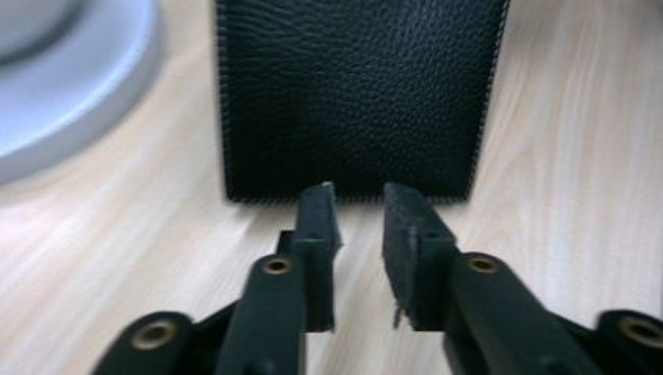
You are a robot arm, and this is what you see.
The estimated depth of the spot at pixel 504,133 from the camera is 6 inches.
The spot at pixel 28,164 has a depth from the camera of 6 inches.
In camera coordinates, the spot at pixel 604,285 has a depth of 5 inches.
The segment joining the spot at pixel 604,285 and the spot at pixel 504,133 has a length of 3 inches.
